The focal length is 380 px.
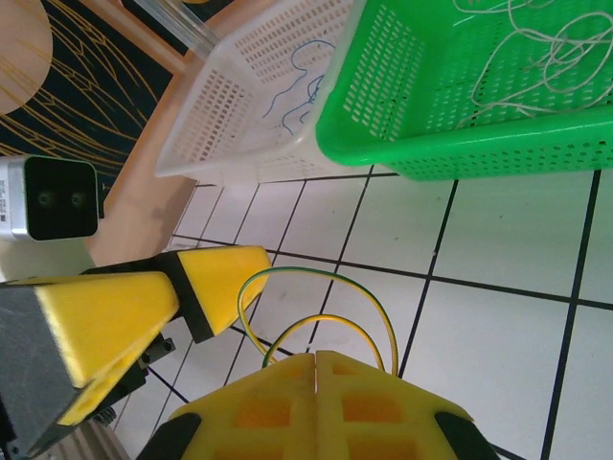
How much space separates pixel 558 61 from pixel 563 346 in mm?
224

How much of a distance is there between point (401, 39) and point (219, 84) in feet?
1.130

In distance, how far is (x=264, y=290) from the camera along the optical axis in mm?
439

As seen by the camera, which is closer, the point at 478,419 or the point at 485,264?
the point at 478,419

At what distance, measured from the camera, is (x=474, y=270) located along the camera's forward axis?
0.931 ft

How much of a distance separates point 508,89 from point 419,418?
344 mm

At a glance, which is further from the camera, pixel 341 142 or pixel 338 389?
pixel 341 142

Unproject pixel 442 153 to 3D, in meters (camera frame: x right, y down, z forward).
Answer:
(0.086, -0.050, 0.236)

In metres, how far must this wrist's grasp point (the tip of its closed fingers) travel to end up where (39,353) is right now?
0.089

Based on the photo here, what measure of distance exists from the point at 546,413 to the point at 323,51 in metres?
0.500

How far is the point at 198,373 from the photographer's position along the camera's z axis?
0.455 m

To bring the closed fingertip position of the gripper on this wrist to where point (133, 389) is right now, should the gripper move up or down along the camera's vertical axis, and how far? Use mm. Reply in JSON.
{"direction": "down", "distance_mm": 46}

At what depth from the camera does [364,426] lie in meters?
0.060

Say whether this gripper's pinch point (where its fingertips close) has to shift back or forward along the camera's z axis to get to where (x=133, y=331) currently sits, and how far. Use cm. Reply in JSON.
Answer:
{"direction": "forward", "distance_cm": 3.2}

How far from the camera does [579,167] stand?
253 mm

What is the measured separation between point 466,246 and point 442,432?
26.2cm

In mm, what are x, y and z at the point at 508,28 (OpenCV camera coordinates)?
(190, -194, 353)

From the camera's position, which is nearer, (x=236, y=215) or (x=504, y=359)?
(x=504, y=359)

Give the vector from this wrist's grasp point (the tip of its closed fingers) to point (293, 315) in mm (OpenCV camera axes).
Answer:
(-15, 50, 298)

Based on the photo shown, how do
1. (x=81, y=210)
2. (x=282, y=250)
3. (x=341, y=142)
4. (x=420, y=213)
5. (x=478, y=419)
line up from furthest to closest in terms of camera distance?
(x=282, y=250) → (x=420, y=213) → (x=341, y=142) → (x=478, y=419) → (x=81, y=210)

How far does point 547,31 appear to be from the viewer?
323mm

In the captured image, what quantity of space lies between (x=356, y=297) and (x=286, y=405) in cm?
28.4

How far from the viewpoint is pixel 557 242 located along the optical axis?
0.253m

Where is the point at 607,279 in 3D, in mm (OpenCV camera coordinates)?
(182, 27, 226)

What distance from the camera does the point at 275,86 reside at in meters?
0.626

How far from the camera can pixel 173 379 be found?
485 millimetres

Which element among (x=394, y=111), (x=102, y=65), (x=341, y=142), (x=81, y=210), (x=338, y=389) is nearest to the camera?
(x=338, y=389)
